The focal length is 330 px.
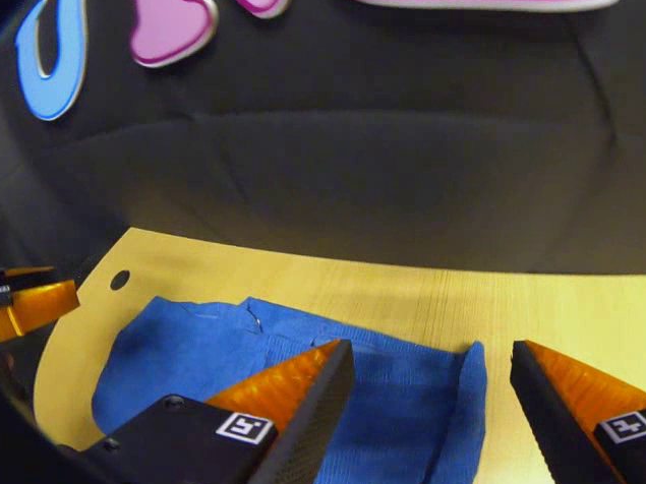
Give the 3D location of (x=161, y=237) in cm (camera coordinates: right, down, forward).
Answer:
(-32.8, -0.4, 59.7)

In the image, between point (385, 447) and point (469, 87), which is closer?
point (469, 87)

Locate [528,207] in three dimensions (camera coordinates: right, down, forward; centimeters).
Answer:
(16.8, -3.1, 22.8)

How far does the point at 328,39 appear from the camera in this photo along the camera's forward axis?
6.46 inches

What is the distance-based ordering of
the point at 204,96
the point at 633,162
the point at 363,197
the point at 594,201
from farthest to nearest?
the point at 363,197, the point at 204,96, the point at 594,201, the point at 633,162

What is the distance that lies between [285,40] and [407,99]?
0.094 metres

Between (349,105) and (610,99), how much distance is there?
0.570 ft

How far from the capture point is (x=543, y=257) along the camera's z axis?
0.920 ft

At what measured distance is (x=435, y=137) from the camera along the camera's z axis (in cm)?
20.3

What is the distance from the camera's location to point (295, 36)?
6.63 inches

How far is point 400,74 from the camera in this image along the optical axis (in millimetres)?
170

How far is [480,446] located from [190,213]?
463mm

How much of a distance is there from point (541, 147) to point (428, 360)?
23.1 centimetres

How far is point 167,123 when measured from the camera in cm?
28.7

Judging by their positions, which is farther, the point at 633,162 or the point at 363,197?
the point at 363,197

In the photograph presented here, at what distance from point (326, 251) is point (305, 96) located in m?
0.242

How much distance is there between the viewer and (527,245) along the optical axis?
0.272m

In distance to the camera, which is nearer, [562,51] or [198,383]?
[562,51]

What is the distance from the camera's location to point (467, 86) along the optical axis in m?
0.160

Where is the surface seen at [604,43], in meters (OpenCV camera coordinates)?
(0.140, -0.124, 0.092)

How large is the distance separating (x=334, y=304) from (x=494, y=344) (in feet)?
0.597

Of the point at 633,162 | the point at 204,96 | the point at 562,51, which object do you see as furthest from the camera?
the point at 204,96

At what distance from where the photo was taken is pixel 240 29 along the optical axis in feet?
0.573
